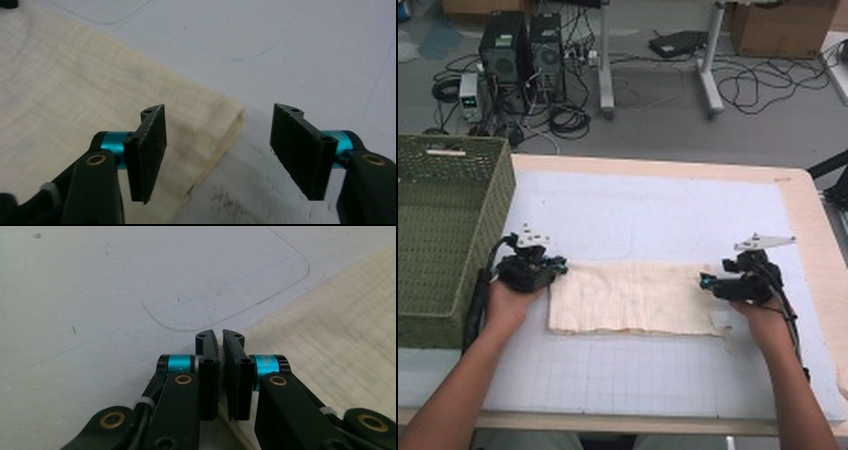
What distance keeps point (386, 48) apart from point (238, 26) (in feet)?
0.356

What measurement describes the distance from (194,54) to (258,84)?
2.24 inches

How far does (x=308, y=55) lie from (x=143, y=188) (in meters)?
0.146

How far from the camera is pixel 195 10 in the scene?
0.189 meters

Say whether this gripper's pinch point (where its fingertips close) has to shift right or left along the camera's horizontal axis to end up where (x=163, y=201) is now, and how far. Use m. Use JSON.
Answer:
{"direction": "left", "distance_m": 0.027}

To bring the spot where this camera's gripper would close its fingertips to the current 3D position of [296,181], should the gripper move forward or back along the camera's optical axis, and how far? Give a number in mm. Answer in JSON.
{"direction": "back", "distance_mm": 34}

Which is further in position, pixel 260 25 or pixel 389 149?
pixel 260 25

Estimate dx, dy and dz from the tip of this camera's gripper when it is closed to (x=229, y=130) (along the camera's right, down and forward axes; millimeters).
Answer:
(9, 4, 0)

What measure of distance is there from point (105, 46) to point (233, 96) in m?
0.111

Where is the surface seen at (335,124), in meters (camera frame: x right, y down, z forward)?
(0.084, 0.008, 0.122)

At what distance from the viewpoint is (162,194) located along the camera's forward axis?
111 millimetres

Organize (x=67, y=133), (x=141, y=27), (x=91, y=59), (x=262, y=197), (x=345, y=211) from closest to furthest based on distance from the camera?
(x=345, y=211)
(x=262, y=197)
(x=67, y=133)
(x=91, y=59)
(x=141, y=27)

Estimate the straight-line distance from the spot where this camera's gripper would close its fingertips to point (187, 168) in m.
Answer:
0.030

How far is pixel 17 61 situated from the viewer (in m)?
0.179

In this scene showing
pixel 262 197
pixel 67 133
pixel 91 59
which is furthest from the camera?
pixel 91 59

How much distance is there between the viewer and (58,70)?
16.9 centimetres

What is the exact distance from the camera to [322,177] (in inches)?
2.67

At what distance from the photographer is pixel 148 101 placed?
0.426ft

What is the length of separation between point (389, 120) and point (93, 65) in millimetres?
206

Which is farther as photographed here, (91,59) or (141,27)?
(141,27)

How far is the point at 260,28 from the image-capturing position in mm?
169

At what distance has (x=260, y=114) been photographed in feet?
0.428

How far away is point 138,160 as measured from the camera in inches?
2.60

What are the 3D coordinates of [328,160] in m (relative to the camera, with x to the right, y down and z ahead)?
(0.042, 0.016, 0.065)

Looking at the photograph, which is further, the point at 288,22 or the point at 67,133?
the point at 288,22

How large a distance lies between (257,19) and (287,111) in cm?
12.1

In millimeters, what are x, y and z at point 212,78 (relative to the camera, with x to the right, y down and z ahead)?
(11, -24, 148)
